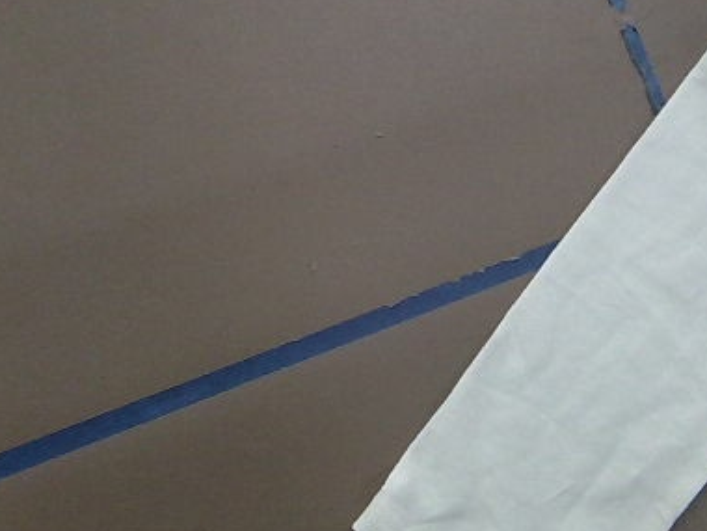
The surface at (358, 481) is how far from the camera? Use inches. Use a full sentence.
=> Relative to the camera, the surface at (358, 481) sits at a depth of 14.8 inches.
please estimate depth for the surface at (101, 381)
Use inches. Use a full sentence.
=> Looking through the camera, the surface at (101, 381) is about 14.4 inches away.
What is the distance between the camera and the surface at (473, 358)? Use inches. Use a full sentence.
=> The distance between the camera and the surface at (473, 358) comes out to 15.7 inches.
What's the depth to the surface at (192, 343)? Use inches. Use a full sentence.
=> Measured from the camera, the surface at (192, 343) is 14.7 inches away.
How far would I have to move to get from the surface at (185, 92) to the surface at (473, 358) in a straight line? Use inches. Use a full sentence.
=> As the crow flies, the surface at (185, 92) to the surface at (473, 358) is 7.0 inches.
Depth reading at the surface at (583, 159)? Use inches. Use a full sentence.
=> The surface at (583, 159) lies at roughly 16.8 inches from the camera.
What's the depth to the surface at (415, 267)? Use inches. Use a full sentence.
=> From the viewpoint of this photo, the surface at (415, 267) is 15.7 inches away.
